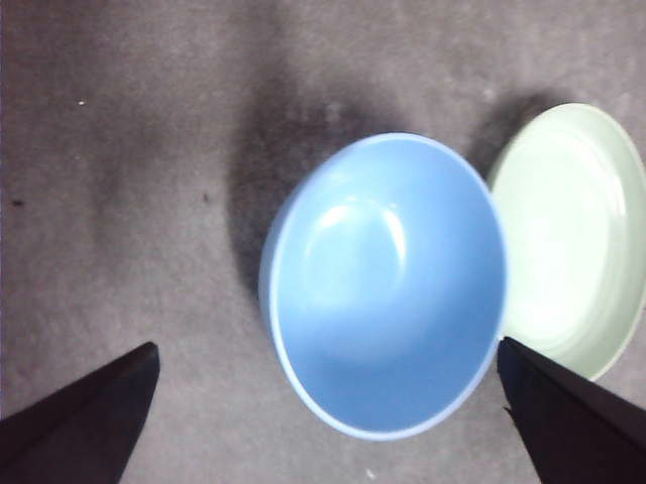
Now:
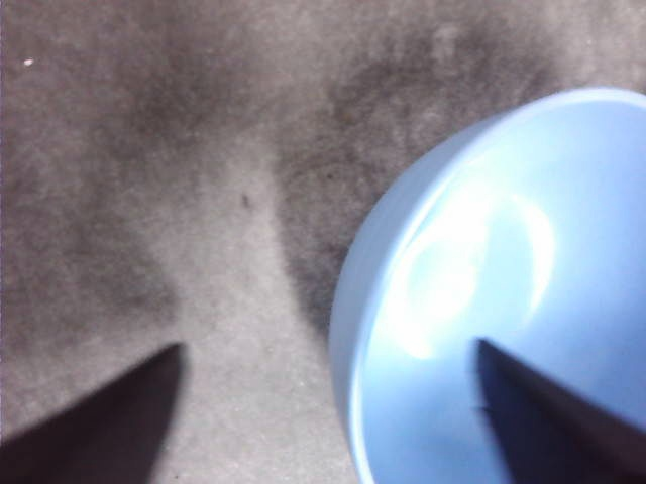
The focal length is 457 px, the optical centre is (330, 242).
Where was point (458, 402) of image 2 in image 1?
[349, 347]
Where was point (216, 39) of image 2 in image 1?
[193, 99]
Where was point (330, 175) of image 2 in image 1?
[261, 187]
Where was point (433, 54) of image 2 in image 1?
[327, 119]
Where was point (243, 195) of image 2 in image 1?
[204, 194]
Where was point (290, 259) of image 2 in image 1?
[233, 240]
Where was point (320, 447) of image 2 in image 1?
[251, 381]
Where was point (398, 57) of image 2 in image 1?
[304, 119]
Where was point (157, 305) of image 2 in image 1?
[143, 262]
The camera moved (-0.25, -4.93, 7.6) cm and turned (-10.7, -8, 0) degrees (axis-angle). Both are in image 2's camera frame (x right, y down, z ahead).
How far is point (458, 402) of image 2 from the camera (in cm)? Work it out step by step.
In image 1: (349, 347)
Lens distortion: small
Without the rotation = (349, 347) rotated by (10.7, 8, 0) degrees = (413, 261)
Shift in y = 261 − 402 = -141 px
Pixels from centre = 261 − 242 = 19 px
Depth = (focal length × move down − pixels from centre × move ahead) ÷ shift = (457 × (-4.93) − 19 × 7.6) ÷ (-141) = (-2253.01 − 144.4) ÷ (-141) = -2397.41 ÷ (-141) = 17.0 cm
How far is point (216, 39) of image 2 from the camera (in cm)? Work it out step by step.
In image 1: (193, 99)
Lens distortion: small
Without the rotation = (193, 99) rotated by (10.7, 8, 0) degrees = (252, 5)
Shift in x = 252 − 216 = 36 px
Pixels from centre = 252 − 330 = -78 px
Depth = (focal length × move right − pixels from centre × move ahead) ÷ shift = (457 × (-0.25) − (-78) × 7.6) ÷ 36 = (-114.25 − (-592.8)) ÷ 36 = 478.55 ÷ 36 = 13.3 cm
